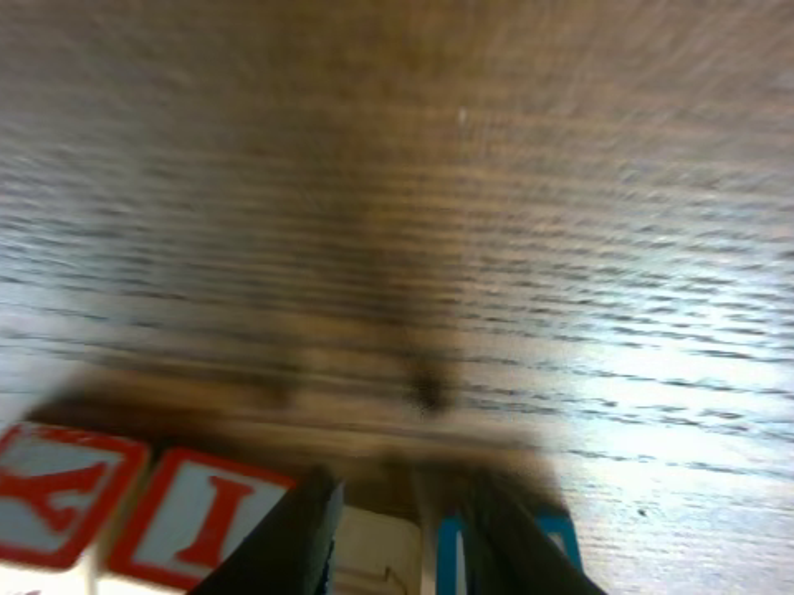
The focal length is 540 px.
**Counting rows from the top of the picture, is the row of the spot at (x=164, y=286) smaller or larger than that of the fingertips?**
The row number is smaller for the spot at (x=164, y=286).

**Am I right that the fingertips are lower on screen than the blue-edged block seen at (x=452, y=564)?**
No.

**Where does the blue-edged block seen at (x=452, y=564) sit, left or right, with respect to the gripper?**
It's right for the blue-edged block seen at (x=452, y=564).

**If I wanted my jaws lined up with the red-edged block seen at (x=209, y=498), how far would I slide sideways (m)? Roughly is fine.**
It comes to 0.04 m to the left.

